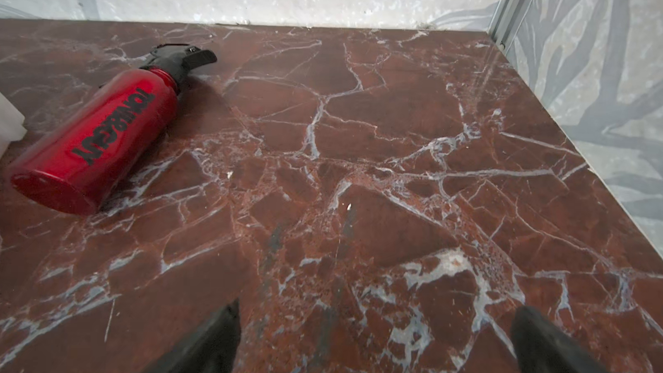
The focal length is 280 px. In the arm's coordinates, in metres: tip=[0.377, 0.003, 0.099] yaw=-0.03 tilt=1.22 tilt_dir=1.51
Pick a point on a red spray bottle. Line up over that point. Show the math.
Red spray bottle: at (71, 169)
Where the gripper would land: (355, 367)
Error right in the image ~ -0.180 m
Error up in the image ~ 0.087 m
Image right, in the arm's axes = (cos(yaw), sin(yaw)) = (cos(-0.03), sin(-0.03)) = (1.000, -0.030)
Image up, in the arm's axes = (-sin(yaw), cos(yaw)) = (0.030, 1.000)
Move = error right * image right + error up * image up = -0.180 * (1.000, -0.030) + 0.087 * (0.030, 1.000) = (-0.177, 0.092) m
Goal = tip + move = (0.377, 0.003) + (-0.177, 0.092) = (0.200, 0.095) m
Length of the move = sqrt((-0.177)**2 + 0.092**2) = 0.199 m
Lined up to begin with (within 0.02 m)? 0.199 >= 0.02, so no
